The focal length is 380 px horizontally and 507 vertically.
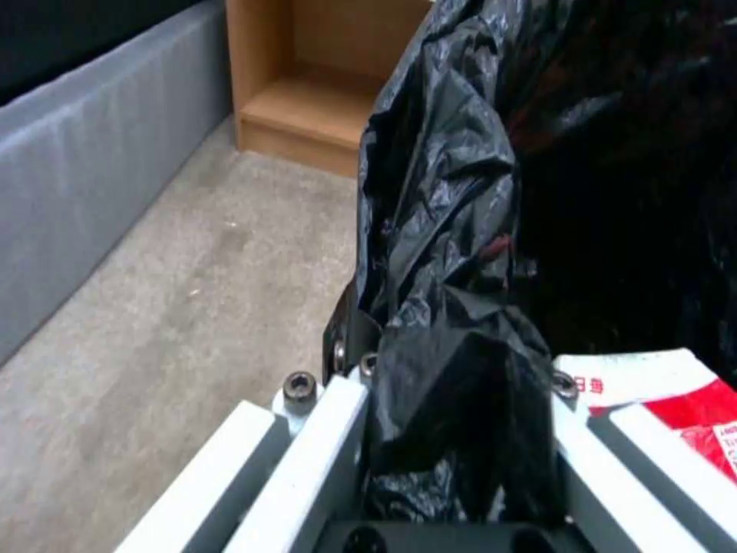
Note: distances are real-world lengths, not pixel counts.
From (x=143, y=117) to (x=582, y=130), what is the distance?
621mm

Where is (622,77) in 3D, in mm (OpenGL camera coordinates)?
(119, 70, -173)

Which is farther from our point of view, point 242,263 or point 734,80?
point 242,263

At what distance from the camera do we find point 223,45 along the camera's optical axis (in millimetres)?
802

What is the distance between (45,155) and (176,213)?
218 millimetres

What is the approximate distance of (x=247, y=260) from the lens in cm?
60.7

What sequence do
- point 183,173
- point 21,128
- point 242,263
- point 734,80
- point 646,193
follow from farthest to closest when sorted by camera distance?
point 183,173 > point 242,263 > point 21,128 > point 646,193 > point 734,80

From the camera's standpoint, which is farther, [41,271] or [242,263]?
[242,263]

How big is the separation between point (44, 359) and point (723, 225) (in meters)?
0.637

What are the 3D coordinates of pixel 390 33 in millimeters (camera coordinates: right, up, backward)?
(58, 445, -913)

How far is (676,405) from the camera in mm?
173

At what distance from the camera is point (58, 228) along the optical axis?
0.468 meters

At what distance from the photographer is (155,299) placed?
53.2 centimetres

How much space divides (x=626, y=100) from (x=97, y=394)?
53.4cm

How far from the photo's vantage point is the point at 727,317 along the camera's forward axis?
204mm

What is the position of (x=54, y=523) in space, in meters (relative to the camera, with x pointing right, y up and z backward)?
(-0.291, -0.173, -0.347)

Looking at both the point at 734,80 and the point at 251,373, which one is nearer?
the point at 734,80

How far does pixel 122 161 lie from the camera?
55.2 cm

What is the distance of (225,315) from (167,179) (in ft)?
0.905

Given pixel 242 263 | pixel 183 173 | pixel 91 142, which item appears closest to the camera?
pixel 91 142

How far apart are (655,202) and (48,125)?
0.590 meters

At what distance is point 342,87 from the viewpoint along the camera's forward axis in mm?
897

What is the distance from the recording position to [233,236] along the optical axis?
2.091ft
